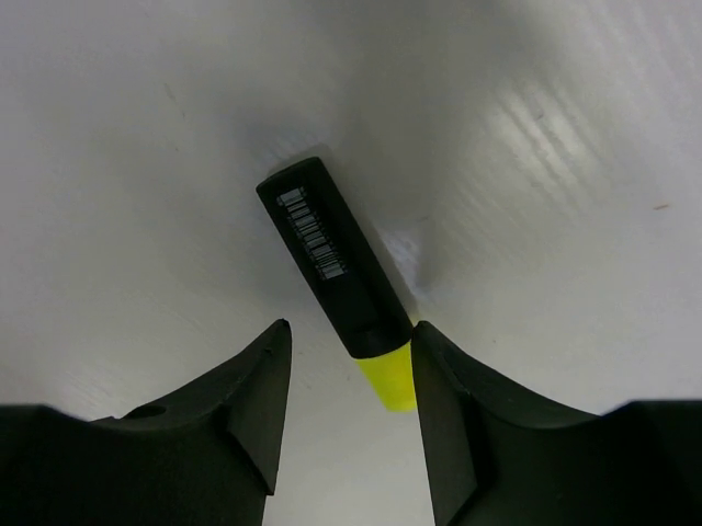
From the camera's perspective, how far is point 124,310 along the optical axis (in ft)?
0.607

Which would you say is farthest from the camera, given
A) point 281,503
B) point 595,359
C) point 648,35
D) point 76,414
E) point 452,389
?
point 281,503

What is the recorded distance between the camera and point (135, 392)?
0.702ft

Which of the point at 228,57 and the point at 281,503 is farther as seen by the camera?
the point at 281,503

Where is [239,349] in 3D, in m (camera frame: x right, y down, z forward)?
(-0.052, 0.035, 0.189)

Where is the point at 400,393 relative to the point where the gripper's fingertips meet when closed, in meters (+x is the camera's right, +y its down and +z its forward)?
(0.019, 0.028, 0.021)

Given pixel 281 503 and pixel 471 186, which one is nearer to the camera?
pixel 471 186

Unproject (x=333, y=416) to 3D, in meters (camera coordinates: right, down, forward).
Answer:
(-0.012, 0.071, 0.206)

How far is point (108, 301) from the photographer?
0.184 meters

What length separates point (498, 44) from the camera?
11.6 cm

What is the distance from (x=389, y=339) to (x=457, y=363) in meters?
0.054

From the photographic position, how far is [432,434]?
11.1 centimetres

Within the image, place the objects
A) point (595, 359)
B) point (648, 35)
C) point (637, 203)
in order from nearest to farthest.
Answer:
point (648, 35), point (637, 203), point (595, 359)

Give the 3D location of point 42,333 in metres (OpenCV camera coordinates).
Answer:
(-0.148, 0.030, 0.199)

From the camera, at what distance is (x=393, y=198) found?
0.471ft

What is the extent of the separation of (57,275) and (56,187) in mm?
42

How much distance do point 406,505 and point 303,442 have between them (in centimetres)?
7.3

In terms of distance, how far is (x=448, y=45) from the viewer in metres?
0.118

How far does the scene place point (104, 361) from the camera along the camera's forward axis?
0.204m

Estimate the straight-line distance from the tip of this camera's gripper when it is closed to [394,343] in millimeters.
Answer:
18

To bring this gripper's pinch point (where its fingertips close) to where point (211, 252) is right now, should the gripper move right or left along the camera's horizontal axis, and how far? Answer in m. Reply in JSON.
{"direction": "left", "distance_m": 0.053}

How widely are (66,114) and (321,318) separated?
0.113 meters

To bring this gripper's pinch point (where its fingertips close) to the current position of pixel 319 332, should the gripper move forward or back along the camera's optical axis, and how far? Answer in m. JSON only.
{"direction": "forward", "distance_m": 0.030}

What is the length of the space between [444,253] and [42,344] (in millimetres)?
193

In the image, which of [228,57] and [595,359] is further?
[595,359]

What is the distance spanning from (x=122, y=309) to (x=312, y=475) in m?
0.132

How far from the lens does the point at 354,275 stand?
146 millimetres
